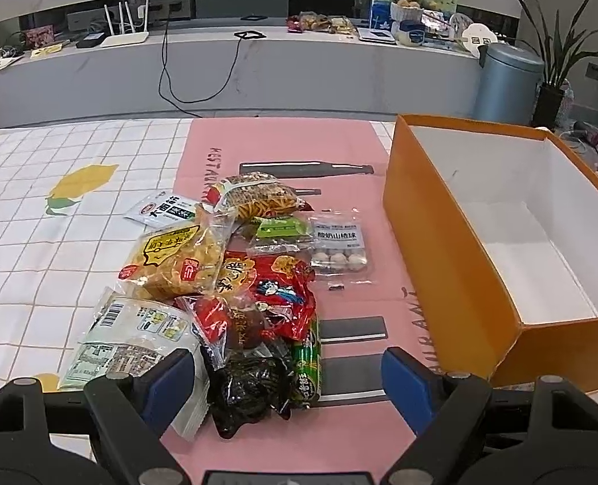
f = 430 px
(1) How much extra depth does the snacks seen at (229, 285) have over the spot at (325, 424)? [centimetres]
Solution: 6.8
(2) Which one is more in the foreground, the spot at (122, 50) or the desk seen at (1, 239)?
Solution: desk seen at (1, 239)
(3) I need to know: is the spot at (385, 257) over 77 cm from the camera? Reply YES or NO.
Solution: NO
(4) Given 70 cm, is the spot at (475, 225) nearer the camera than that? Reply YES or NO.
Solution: YES
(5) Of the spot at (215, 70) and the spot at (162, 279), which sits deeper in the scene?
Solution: spot at (215, 70)
